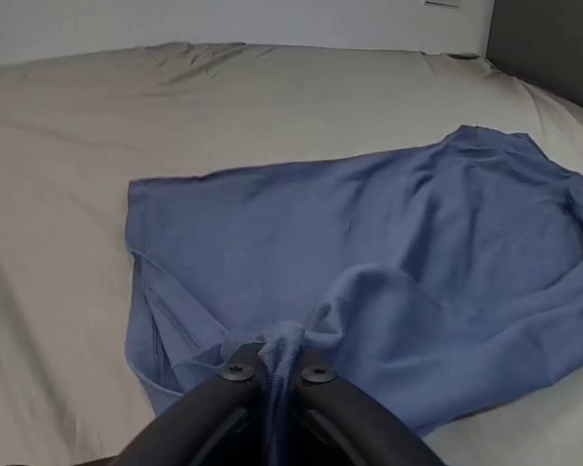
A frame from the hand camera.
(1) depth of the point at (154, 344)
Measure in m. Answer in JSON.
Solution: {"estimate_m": 0.248}
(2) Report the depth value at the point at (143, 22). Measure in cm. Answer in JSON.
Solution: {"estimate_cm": 101.7}
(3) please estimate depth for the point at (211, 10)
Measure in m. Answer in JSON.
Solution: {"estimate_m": 1.048}
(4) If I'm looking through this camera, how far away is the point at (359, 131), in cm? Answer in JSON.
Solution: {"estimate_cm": 59.4}
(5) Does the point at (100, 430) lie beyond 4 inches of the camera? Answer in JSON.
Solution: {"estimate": true}
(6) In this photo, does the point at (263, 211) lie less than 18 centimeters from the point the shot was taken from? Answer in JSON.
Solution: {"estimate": false}
